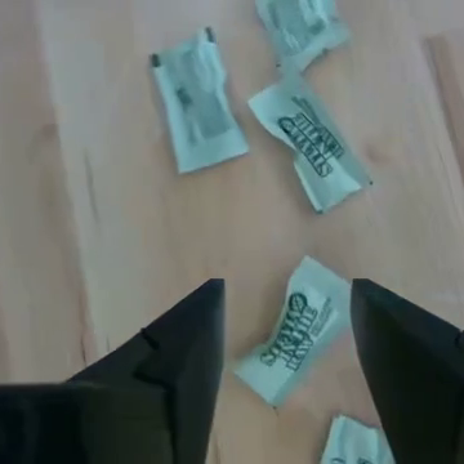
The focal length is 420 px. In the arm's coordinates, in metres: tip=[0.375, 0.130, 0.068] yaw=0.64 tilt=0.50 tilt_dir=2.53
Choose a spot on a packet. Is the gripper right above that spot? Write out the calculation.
Packet: at (187, 66)
Where the gripper would land: (311, 291)
Gap right in the image ≈ -0.057 m
Gap up in the image ≈ 0.105 m
Image right, in the arm's axes = (cos(yaw), sin(yaw)) = (cos(0.64), sin(0.64)) = (0.802, 0.597)
Image up, in the arm's axes = (-sin(yaw), cos(yaw)) = (-0.597, 0.802)
Move = gap right × image right + gap up × image up = -0.057 × (0.802, 0.597) + 0.105 × (-0.597, 0.802) = (-0.108, 0.050) m
New position = tip + move = (0.375, 0.130) + (-0.108, 0.050) = (0.267, 0.180) m
Distance to move = √((-0.108)² + 0.050²) = 0.119 m
Lined up (within 0.02 m)? 0.119 ≥ 0.02, so no
